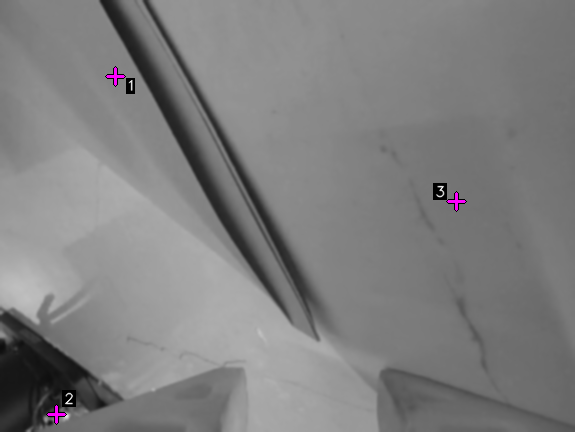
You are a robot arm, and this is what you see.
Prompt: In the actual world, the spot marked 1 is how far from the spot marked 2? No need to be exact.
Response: 39 centimetres.

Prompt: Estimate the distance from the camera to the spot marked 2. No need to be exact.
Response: 40 centimetres.

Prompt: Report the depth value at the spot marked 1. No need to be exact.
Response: 10 centimetres.

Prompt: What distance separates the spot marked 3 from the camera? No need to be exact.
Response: 6 centimetres.

